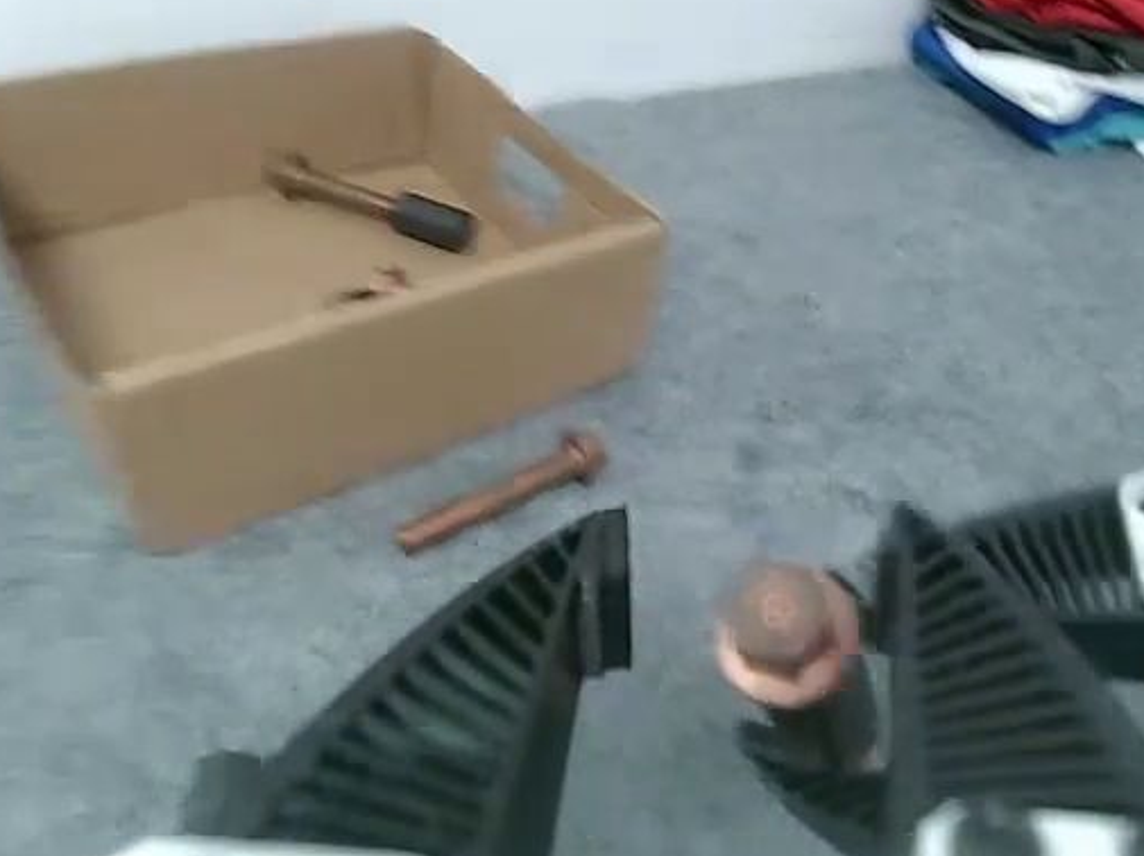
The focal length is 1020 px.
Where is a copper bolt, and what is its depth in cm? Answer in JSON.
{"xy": [576, 460], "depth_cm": 34.4}
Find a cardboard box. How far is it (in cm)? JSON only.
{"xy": [234, 397], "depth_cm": 28.5}
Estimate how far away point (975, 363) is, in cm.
44.4
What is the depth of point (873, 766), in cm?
15.7
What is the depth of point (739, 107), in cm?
60.9
